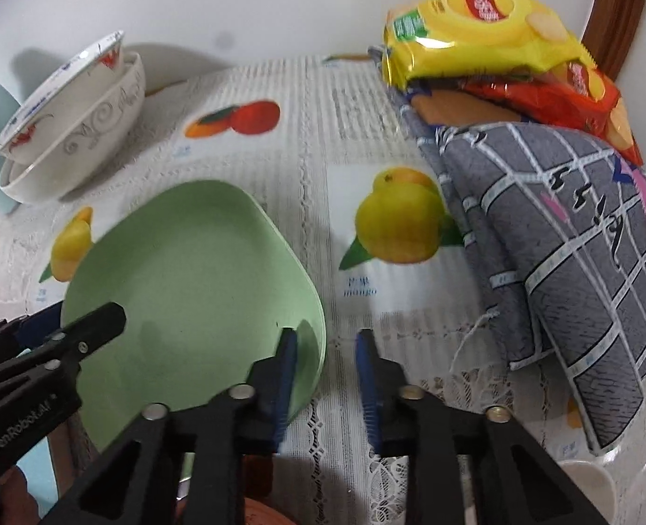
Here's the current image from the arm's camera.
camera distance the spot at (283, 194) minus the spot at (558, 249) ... 82 mm.
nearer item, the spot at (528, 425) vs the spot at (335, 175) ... The spot at (528, 425).
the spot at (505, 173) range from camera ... 114 mm.
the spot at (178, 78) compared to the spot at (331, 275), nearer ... The spot at (331, 275).
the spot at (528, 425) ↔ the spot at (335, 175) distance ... 188 mm.
